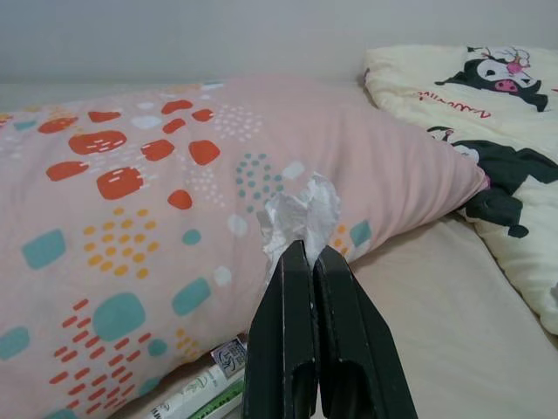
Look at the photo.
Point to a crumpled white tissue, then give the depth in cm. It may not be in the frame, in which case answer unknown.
(x=300, y=209), 11.3 cm
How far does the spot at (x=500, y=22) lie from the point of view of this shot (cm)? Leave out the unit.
87.6
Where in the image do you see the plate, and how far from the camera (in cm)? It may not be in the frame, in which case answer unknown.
unknown
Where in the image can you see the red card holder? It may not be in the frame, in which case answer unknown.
unknown
